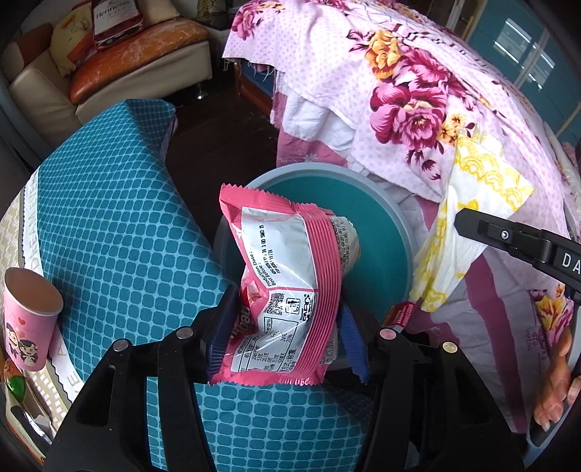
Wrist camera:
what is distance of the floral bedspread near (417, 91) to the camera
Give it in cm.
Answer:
20.6
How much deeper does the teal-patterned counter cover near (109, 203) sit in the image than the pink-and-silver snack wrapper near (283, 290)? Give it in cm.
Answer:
7.2
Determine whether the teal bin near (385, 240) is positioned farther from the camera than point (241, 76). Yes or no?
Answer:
No
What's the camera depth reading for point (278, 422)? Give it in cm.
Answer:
11.9
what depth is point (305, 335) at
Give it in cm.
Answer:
9.8
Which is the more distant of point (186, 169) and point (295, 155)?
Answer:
point (186, 169)
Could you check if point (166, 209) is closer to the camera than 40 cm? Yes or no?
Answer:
Yes
